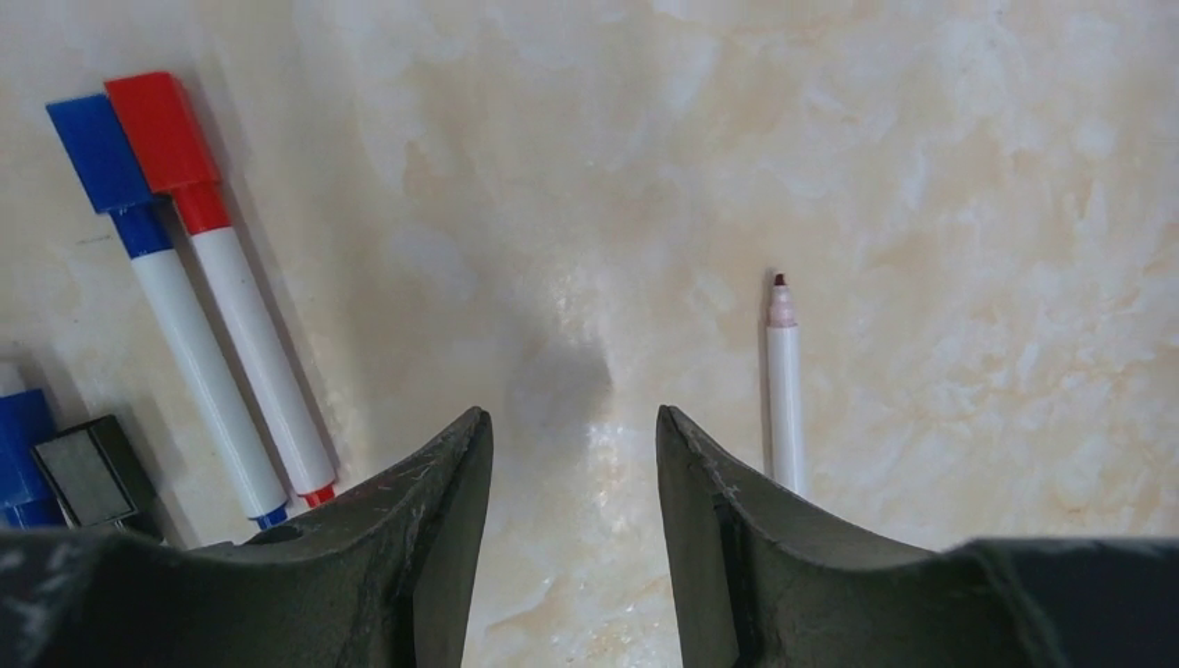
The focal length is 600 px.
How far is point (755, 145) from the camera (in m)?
0.18
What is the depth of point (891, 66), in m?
0.18
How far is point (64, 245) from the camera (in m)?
0.14
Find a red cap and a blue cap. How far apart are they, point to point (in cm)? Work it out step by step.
Red cap: pixel (153, 110), depth ≈ 12.5 cm
Blue cap: pixel (84, 117), depth ≈ 12.2 cm
Offset across the image ≈ 1.3 cm
Depth offset = 12.5 − 12.2 = 0.3 cm
Total distance = √(offset across the image² + depth offset²) = √(1.3² + 0.3²) = 1.3 cm
